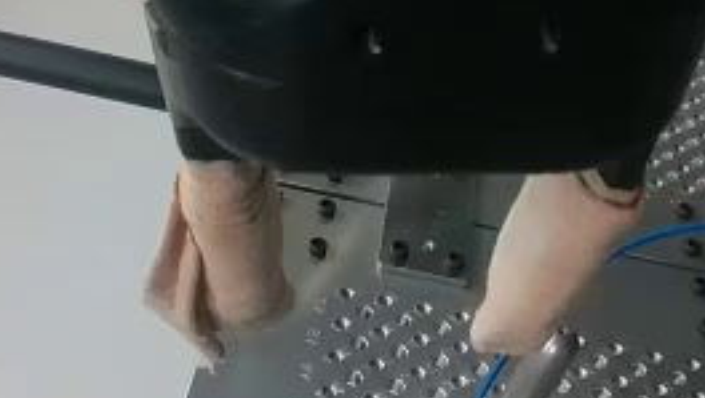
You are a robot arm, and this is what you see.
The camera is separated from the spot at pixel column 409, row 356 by 38.9 centimeters.
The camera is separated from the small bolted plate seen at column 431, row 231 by 44.4 centimeters.
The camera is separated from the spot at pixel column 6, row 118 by 143.7 centimeters.
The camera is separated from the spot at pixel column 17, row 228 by 126.9 centimeters.
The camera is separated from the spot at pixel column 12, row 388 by 107.8 centimeters.
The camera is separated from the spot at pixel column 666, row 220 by 49.0 centimeters.
